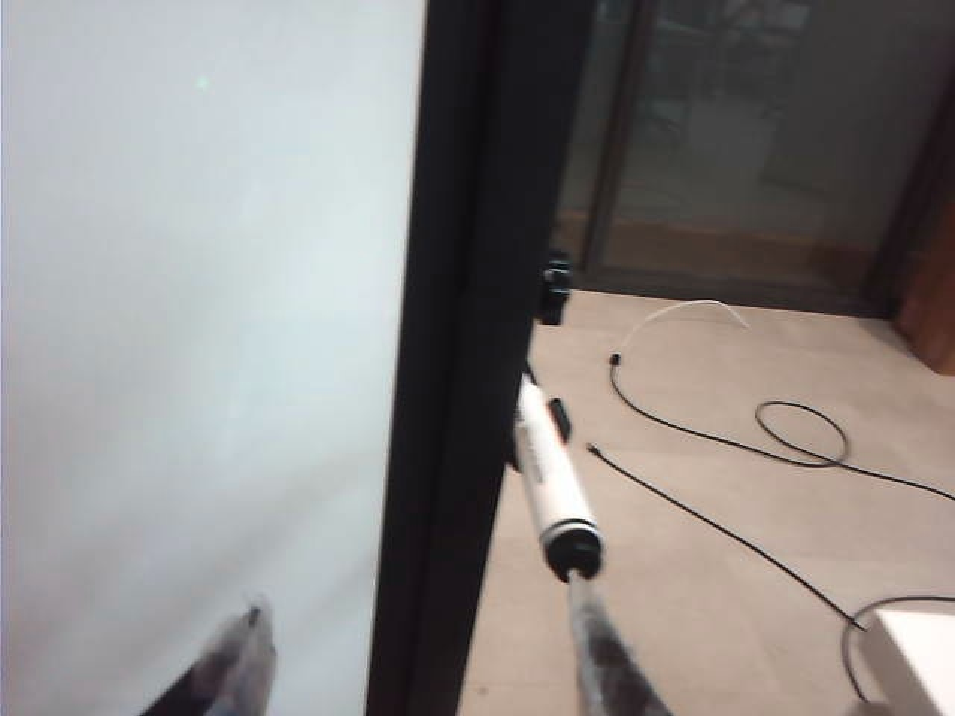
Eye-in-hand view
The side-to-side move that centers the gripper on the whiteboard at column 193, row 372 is 0.08 m to the left.
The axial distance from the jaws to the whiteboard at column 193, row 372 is 0.10 m.
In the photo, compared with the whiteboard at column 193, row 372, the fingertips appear lower.
